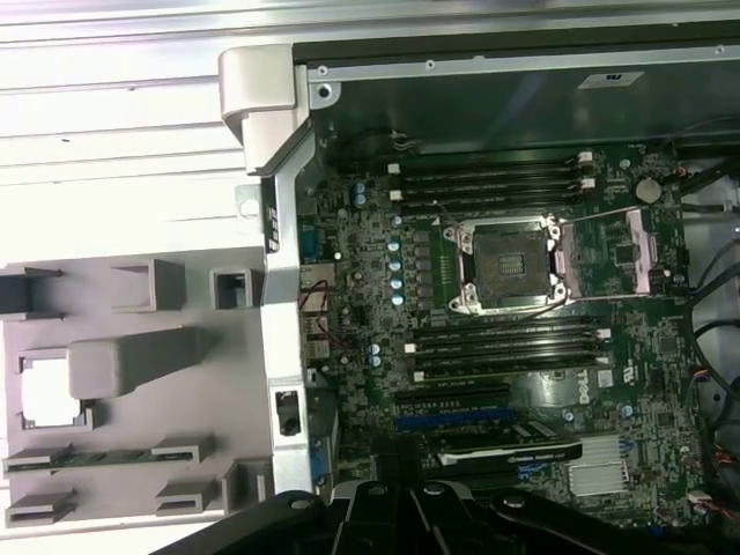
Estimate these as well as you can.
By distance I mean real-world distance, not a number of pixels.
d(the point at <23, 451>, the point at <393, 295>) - 31.1 cm
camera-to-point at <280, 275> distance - 21.7 cm
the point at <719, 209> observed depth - 37.9 cm
